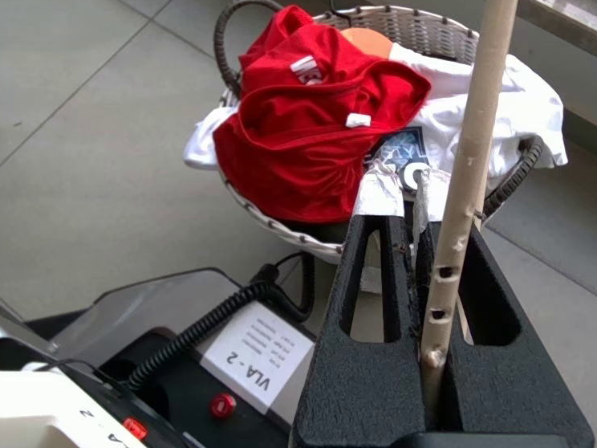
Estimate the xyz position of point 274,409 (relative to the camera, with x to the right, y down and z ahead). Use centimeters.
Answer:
(-2.6, 21.1, 61.5)

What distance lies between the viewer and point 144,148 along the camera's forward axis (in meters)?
1.05

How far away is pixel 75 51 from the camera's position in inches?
45.75

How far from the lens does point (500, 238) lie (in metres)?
0.89

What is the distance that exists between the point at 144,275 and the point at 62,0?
689mm

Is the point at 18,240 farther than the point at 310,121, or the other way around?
the point at 18,240

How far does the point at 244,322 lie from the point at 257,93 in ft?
0.90

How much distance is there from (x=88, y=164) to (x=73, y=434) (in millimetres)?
769

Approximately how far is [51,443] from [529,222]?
30.48 inches

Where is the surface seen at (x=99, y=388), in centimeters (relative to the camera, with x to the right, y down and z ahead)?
(-16.8, 13.9, 47.5)

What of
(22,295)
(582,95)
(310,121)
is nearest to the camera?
(310,121)

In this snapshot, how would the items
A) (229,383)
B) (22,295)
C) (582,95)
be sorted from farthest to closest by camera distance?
(22,295) > (582,95) > (229,383)

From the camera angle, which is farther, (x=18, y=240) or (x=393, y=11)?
(x=18, y=240)

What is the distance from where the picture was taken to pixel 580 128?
879 mm

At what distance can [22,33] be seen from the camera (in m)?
1.20

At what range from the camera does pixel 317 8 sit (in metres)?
1.11

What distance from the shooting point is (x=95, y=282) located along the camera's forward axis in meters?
0.98

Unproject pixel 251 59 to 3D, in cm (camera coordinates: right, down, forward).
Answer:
(-5.8, -20.9, 66.4)

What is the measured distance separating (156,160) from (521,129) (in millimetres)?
714

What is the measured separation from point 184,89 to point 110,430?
0.81 meters

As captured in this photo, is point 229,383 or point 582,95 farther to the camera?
point 582,95

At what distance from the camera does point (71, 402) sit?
0.42 meters

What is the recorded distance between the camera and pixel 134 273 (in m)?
0.97
